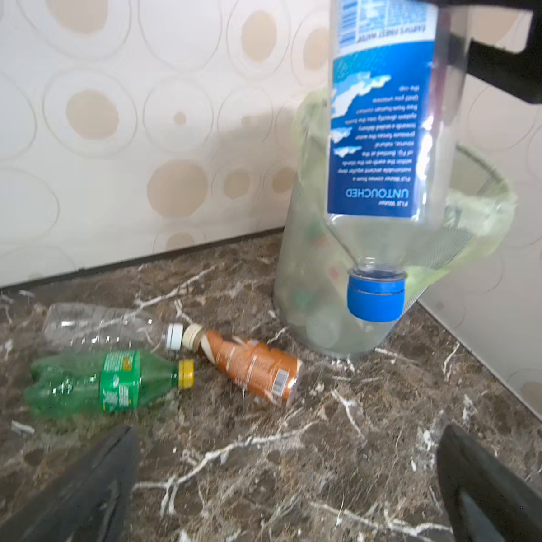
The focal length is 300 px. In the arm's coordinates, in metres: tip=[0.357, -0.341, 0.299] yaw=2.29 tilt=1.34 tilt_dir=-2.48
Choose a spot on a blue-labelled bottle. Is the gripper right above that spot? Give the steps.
Blue-labelled bottle: at (381, 141)
Where the gripper would land: below the image
Error right in the image ~ 0.025 m
Error up in the image ~ 0.088 m
Image right, in the arm's axes = (cos(yaw), sin(yaw)) = (cos(2.29), sin(2.29)) = (-0.659, 0.752)
Image up, in the arm's axes = (-sin(yaw), cos(yaw)) = (-0.752, -0.659)
Move = error right * image right + error up * image up = 0.025 * (-0.659, 0.752) + 0.088 * (-0.752, -0.659) = (-0.083, -0.039) m
New position = tip + move = (0.357, -0.341) + (-0.083, -0.039) = (0.274, -0.380) m
Distance to move = sqrt((-0.083)**2 + (-0.039)**2) = 0.092 m
Lined up (within 0.02 m)? 0.092 >= 0.02, so no
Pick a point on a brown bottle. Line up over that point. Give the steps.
Brown bottle: at (255, 366)
Where the gripper would land: below the image
Error right in the image ~ 0.022 m
Error up in the image ~ 0.175 m
Image right, in the arm's axes = (cos(yaw), sin(yaw)) = (cos(2.29), sin(2.29)) = (-0.659, 0.752)
Image up, in the arm's axes = (-sin(yaw), cos(yaw)) = (-0.752, -0.659)
Move = error right * image right + error up * image up = 0.022 * (-0.659, 0.752) + 0.175 * (-0.752, -0.659) = (-0.146, -0.099) m
New position = tip + move = (0.357, -0.341) + (-0.146, -0.099) = (0.211, -0.440) m
Distance to move = sqrt((-0.146)**2 + (-0.099)**2) = 0.176 m
Lined up before moving (within 0.02 m)? 0.176 >= 0.02, so no
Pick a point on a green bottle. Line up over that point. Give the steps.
Green bottle: at (101, 382)
Where the gripper would land: below the image
Error right in the image ~ -0.138 m
Error up in the image ~ 0.134 m
Image right, in the arm's axes = (cos(yaw), sin(yaw)) = (cos(2.29), sin(2.29)) = (-0.659, 0.752)
Image up, in the arm's axes = (-sin(yaw), cos(yaw)) = (-0.752, -0.659)
Move = error right * image right + error up * image up = -0.138 * (-0.659, 0.752) + 0.134 * (-0.752, -0.659) = (-0.010, -0.192) m
New position = tip + move = (0.357, -0.341) + (-0.010, -0.192) = (0.347, -0.533) m
Distance to move = sqrt((-0.010)**2 + (-0.192)**2) = 0.192 m
Lined up before moving (within 0.02 m)? 0.192 >= 0.02, so no
